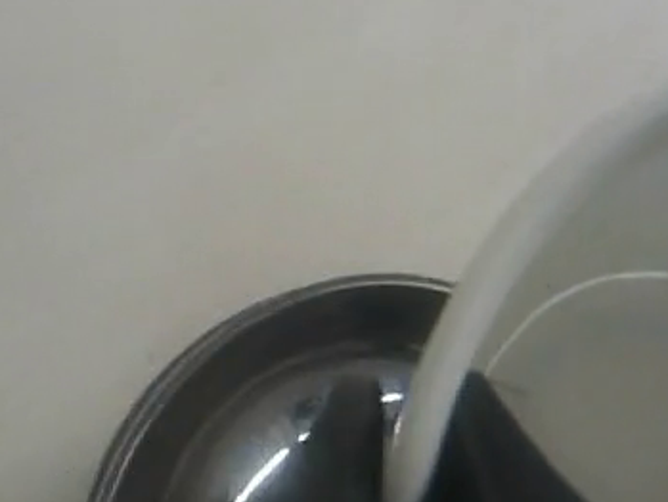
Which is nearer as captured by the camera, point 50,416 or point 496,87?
point 50,416

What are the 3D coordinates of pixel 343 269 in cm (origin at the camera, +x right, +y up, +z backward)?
(0.3, -0.6, -31.0)

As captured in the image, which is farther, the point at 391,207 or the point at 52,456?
the point at 391,207

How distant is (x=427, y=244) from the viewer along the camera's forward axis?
31.8cm

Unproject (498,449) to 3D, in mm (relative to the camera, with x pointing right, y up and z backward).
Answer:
(17, -21, -99)

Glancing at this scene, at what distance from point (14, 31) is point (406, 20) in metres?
0.127

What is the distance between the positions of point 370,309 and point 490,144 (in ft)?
0.381

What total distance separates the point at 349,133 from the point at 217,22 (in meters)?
0.056

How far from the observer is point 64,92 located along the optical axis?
0.301 meters

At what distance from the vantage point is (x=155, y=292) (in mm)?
296

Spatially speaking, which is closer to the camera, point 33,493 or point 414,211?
point 33,493

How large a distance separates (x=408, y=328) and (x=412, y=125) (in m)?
0.107

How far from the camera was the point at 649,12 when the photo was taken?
13.95 inches

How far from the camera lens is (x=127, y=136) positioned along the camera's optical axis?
30.2 centimetres

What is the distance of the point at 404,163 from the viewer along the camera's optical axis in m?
0.321

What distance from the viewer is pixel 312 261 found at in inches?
12.12

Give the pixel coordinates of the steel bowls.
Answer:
(224, 456)

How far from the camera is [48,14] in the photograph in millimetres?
304
